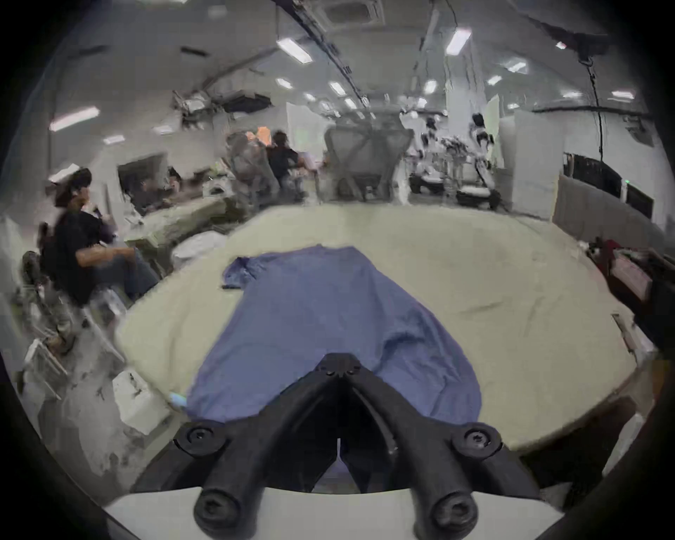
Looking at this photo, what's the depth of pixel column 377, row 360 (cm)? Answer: 29.1 cm
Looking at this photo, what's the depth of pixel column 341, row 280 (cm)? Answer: 48.5 cm
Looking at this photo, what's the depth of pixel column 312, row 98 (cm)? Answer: 553.3 cm
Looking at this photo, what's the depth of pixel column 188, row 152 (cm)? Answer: 445.9 cm
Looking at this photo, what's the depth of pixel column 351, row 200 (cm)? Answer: 118.0 cm
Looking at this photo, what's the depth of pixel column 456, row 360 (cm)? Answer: 26.6 cm
